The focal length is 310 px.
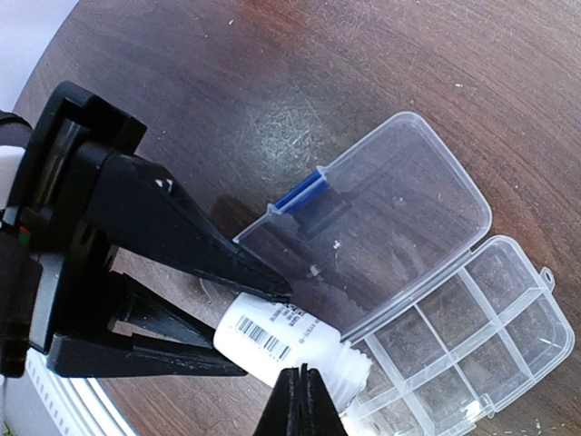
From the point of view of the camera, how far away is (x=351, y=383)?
0.306 feet

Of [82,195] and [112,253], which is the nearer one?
[82,195]

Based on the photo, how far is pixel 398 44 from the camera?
0.495 feet

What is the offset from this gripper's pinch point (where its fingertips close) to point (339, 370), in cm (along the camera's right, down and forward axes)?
(1.4, -0.2, 0.3)

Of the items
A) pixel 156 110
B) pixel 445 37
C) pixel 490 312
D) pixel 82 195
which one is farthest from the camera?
pixel 156 110

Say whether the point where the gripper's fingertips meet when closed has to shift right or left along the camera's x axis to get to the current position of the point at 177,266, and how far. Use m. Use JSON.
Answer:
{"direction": "left", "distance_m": 0.037}

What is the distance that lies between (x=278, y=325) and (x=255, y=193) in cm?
8.3

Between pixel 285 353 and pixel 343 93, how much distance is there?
13.2 centimetres

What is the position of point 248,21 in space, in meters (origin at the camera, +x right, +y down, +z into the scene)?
(-0.033, -0.137, 0.187)

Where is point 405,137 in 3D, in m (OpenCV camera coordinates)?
(0.055, -0.039, 0.143)

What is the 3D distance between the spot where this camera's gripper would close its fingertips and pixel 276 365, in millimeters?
10

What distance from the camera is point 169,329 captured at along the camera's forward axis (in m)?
0.122

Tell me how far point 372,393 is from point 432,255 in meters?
0.073

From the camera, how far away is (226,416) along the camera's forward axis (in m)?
0.154

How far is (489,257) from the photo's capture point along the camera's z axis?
0.123 m

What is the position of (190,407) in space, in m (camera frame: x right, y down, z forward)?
(-0.066, 0.122, 0.162)

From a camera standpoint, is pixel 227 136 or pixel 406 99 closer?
pixel 406 99

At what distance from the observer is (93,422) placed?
189 mm

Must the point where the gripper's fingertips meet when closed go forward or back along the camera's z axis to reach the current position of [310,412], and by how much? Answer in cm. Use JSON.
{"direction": "back", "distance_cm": 2.7}

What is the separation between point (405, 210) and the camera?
14.0cm

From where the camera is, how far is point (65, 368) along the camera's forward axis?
0.243ft

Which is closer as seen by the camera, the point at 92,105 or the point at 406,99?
the point at 92,105

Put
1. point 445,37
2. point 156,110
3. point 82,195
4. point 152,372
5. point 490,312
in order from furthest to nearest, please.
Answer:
point 156,110, point 445,37, point 490,312, point 152,372, point 82,195

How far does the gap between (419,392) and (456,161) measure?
0.114m

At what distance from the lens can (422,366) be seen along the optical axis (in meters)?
0.125

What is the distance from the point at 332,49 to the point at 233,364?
17.1 cm

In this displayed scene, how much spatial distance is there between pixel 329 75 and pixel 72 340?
0.563 feet
